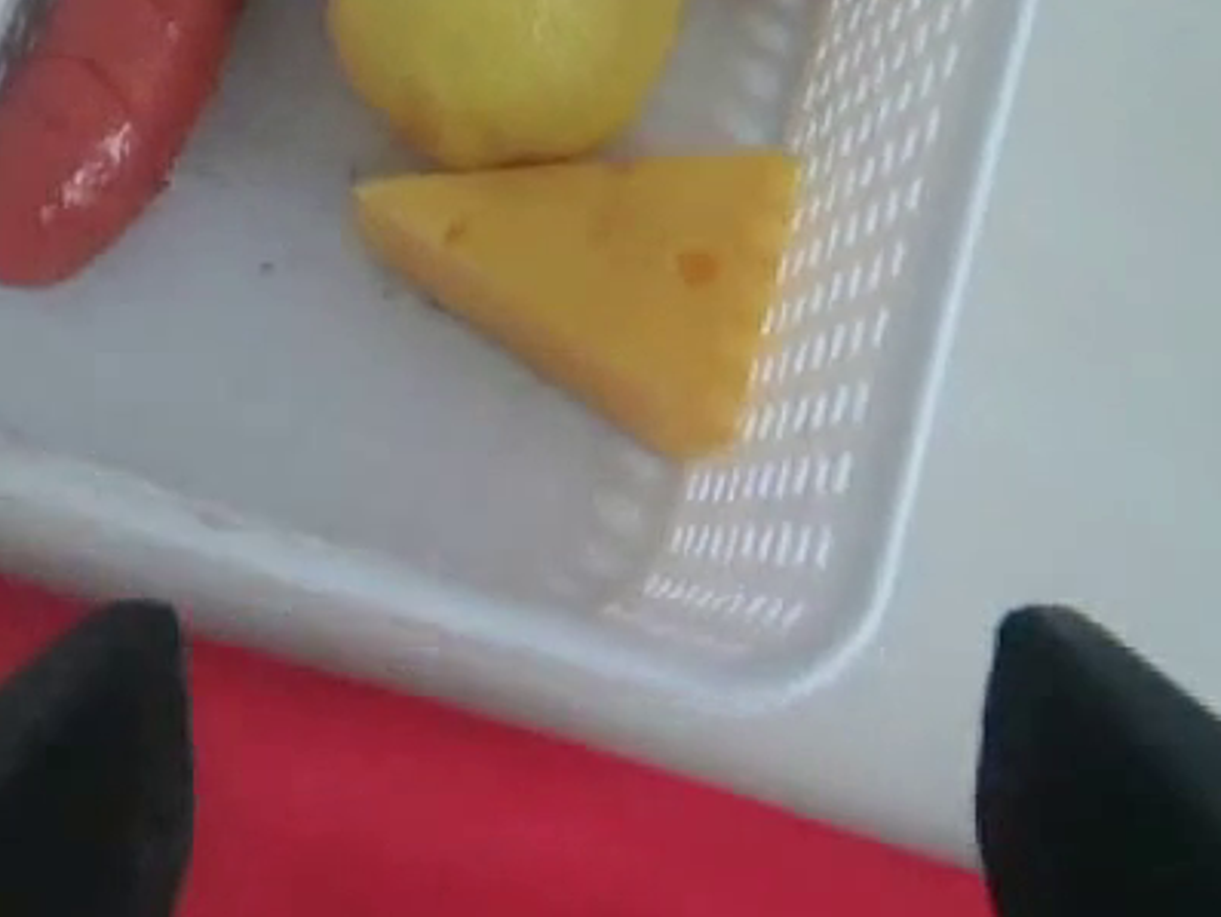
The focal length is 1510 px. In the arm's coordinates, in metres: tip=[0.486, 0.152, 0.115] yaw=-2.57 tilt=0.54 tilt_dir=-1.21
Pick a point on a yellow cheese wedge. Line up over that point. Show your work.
Yellow cheese wedge: pixel (624, 277)
Spot straight below the gripper: (526, 666)
Offset right in the picture ~ 0.020 m
Offset up in the picture ~ 0.056 m
Picture right, in the arm's axes = (cos(yaw), sin(yaw)) = (cos(-2.57), sin(-2.57)) = (-0.841, -0.541)
Picture up, in the arm's axes = (-sin(yaw), cos(yaw)) = (0.541, -0.841)
Move = offset right * picture right + offset up * picture up = 0.020 * (-0.841, -0.541) + 0.056 * (0.541, -0.841) = (0.013, -0.058) m
New position = tip + move = (0.486, 0.152) + (0.013, -0.058) = (0.499, 0.094) m
Distance to move = sqrt(0.013**2 + (-0.058)**2) = 0.059 m
Lined up before the move (within 0.02 m)? 0.059 >= 0.02, so no
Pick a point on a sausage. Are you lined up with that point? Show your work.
Sausage: pixel (84, 130)
Spot straight below the gripper: (526, 666)
Offset right in the picture ~ -0.063 m
Offset up in the picture ~ 0.075 m
Picture right, in the arm's axes = (cos(yaw), sin(yaw)) = (cos(-2.57), sin(-2.57)) = (-0.841, -0.541)
Picture up, in the arm's axes = (-sin(yaw), cos(yaw)) = (0.541, -0.841)
Move = offset right * picture right + offset up * picture up = -0.063 * (-0.841, -0.541) + 0.075 * (0.541, -0.841) = (0.094, -0.029) m
New position = tip + move = (0.486, 0.152) + (0.094, -0.029) = (0.580, 0.123) m
Distance to move = sqrt(0.094**2 + (-0.029)**2) = 0.098 m
Lined up (within 0.02 m)? 0.098 >= 0.02, so no
